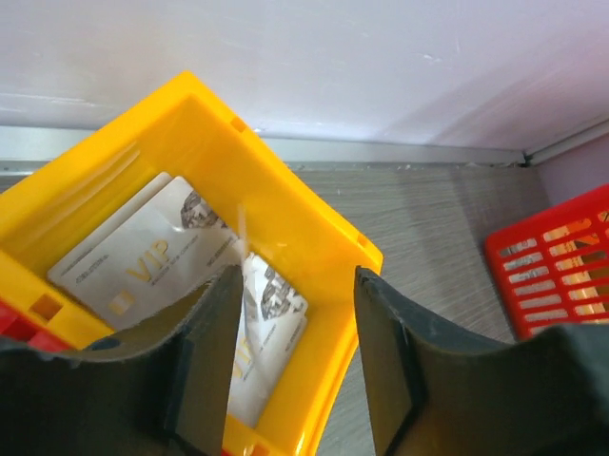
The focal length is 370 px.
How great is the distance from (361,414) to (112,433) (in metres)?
0.239

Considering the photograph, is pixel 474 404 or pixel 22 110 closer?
pixel 474 404

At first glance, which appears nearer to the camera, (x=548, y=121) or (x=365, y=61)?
(x=365, y=61)

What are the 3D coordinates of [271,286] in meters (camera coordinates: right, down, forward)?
(-0.022, 0.036, 0.242)

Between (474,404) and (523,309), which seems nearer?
(474,404)

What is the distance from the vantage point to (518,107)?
0.418m

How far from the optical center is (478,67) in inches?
11.97

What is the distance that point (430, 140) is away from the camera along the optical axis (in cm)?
44.3

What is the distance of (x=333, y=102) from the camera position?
0.952 ft

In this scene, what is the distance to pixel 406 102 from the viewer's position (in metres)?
0.329

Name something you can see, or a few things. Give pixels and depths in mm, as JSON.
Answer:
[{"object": "yellow bin", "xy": [286, 199], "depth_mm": 195}]

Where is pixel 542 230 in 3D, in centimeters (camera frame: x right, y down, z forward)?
(22.7, 0.0, 35.4)

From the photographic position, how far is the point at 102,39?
17.1 cm

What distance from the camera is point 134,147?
0.536 ft

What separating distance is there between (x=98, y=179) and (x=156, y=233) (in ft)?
0.169

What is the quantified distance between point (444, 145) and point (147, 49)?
0.387 meters

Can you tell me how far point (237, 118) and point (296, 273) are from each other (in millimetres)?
106

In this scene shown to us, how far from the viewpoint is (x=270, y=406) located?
8.48 inches
